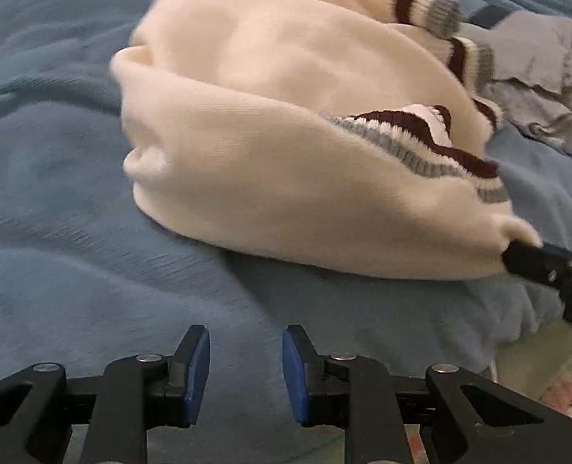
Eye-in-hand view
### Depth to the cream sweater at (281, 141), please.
Around 17.4 cm

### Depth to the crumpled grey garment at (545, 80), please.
Around 38.9 cm

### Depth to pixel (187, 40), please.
Around 23.5 cm

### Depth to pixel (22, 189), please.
Around 22.1 cm

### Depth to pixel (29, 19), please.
Around 30.6 cm

